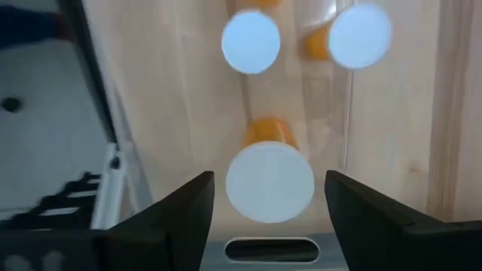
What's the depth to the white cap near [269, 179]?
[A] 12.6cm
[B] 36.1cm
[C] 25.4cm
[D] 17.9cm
[A] 12.6cm

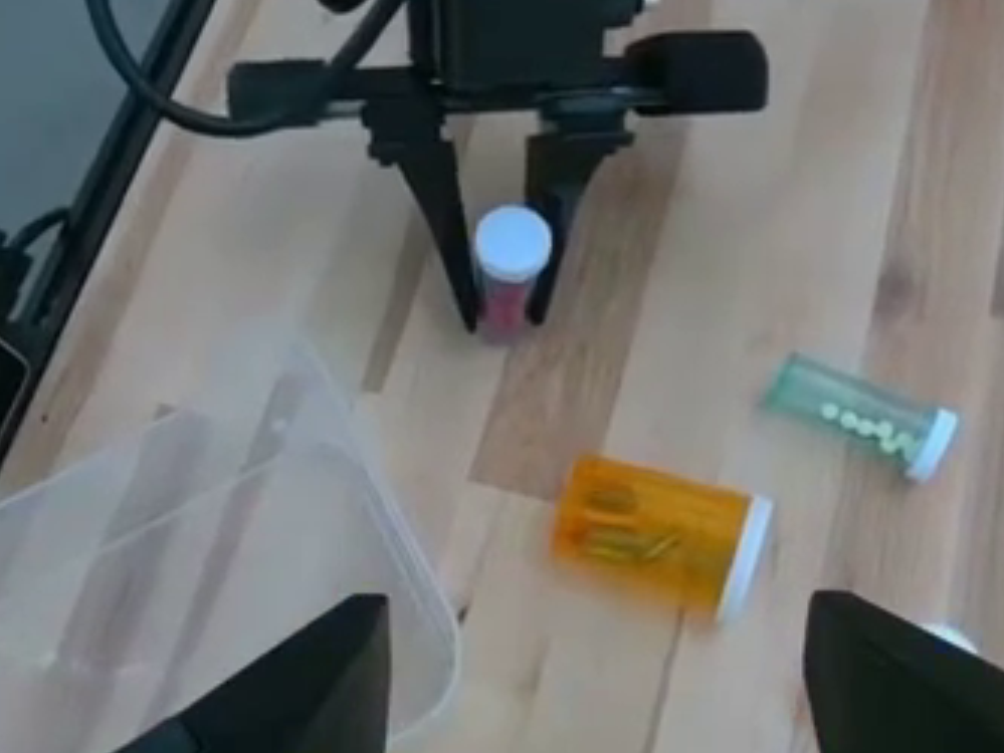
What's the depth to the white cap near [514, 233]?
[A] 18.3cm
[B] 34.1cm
[B] 34.1cm

